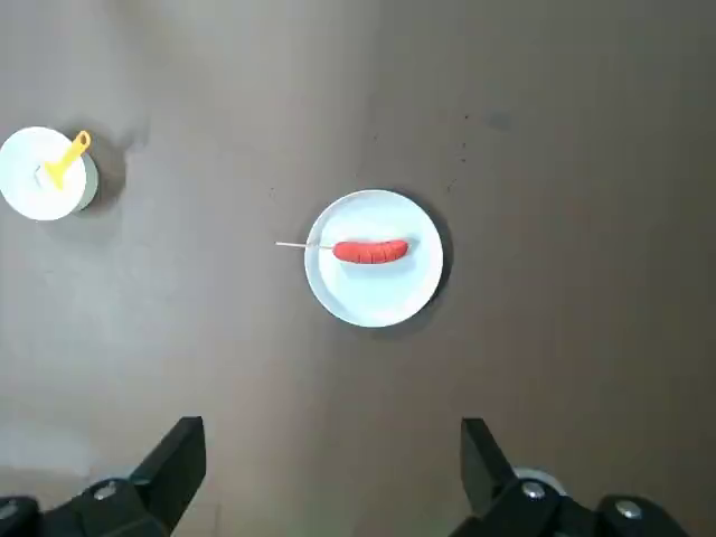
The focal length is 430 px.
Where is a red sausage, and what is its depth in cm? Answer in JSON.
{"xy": [354, 252], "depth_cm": 56.6}
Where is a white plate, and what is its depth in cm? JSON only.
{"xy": [366, 295], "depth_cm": 60.1}
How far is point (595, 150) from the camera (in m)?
0.567
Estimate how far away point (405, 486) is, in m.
0.634
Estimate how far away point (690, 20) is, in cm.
54.3
